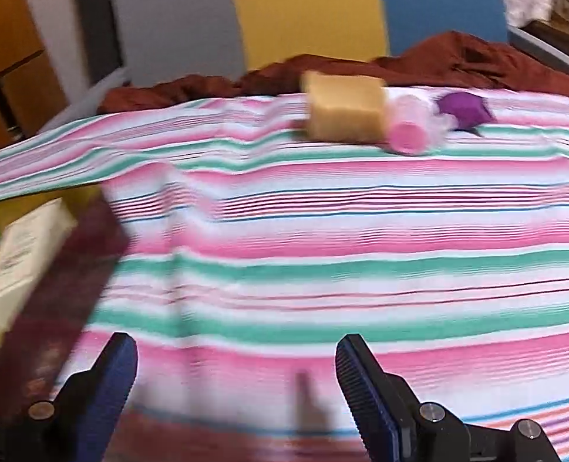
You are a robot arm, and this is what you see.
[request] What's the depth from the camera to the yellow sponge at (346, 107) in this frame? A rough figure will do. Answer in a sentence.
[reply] Measured from the camera, the yellow sponge at (346, 107) is 12 in away.
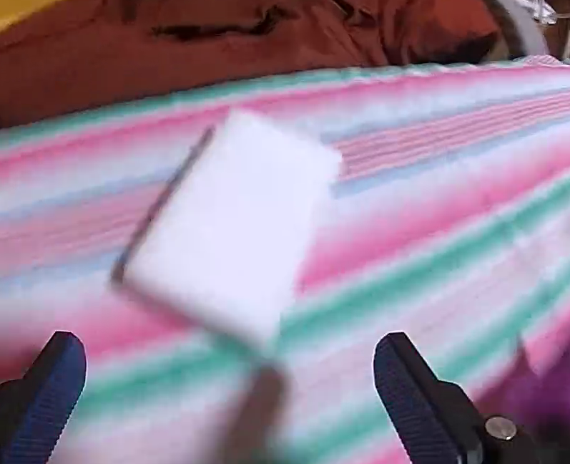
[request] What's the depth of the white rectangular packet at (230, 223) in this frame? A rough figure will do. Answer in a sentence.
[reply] Measured from the camera, the white rectangular packet at (230, 223) is 6 in away.
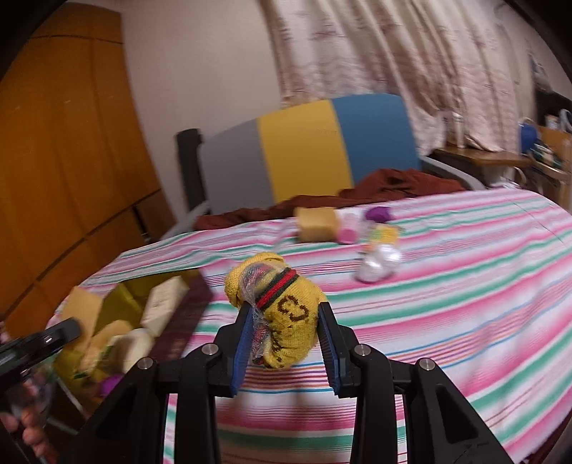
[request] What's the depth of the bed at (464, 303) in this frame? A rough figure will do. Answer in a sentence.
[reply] Measured from the camera, the bed at (464, 303) is 7 in away.
